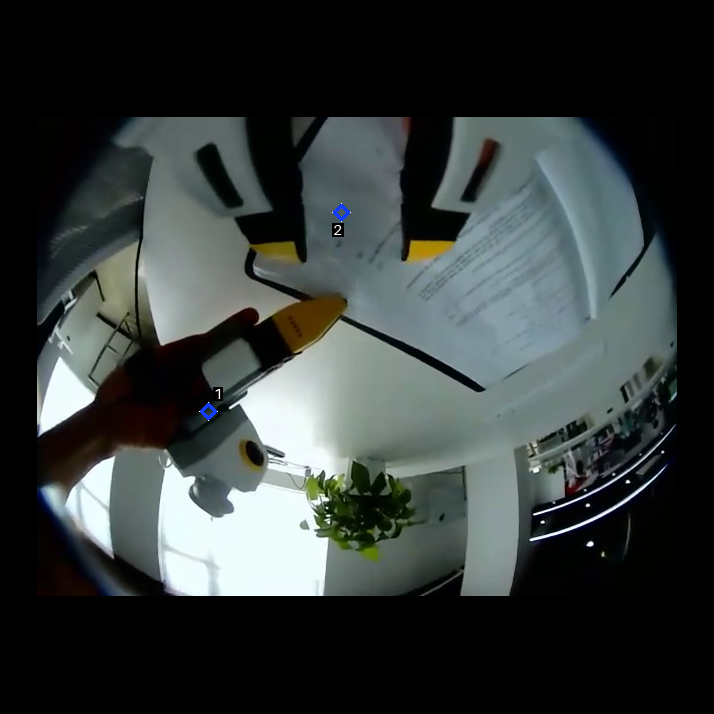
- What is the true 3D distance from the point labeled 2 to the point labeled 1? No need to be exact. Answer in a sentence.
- Going straight from the point labeled 2 to the point labeled 1 covers 143 mm.
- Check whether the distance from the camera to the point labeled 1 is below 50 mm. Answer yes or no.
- no
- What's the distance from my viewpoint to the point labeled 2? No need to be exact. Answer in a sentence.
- Along the camera's viewing axis, the point labeled 2 is 98 mm out.
